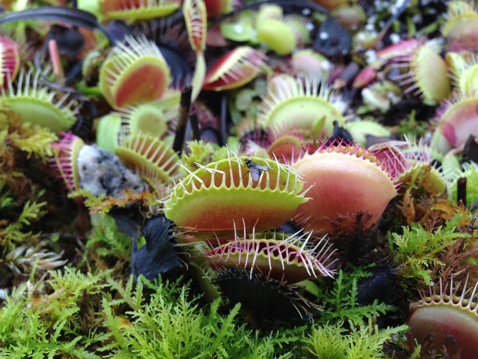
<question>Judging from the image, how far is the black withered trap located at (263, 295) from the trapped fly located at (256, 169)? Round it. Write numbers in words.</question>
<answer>Two centimetres.</answer>
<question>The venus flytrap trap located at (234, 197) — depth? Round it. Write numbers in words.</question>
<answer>Nine centimetres.</answer>
